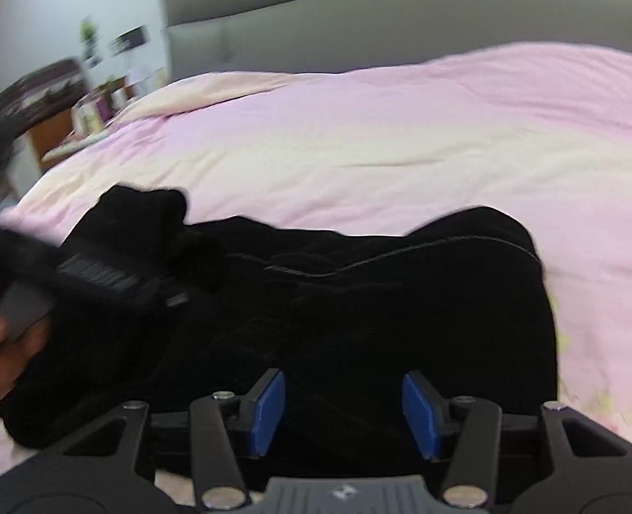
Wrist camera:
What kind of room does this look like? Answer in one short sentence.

It looks like a bedroom.

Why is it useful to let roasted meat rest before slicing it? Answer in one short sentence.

Resting helps the meat keep more of its juices when it is cut.

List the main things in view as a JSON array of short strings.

["black cloth item", "bed with pink and yellow bedding", "grey headboard", "black gripper with blue pads", "part of a hand", "small items in the background"]

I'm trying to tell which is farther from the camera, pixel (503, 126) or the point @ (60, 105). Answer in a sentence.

I think the point @ (60, 105).

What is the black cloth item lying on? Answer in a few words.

On the pink and yellow bedding.

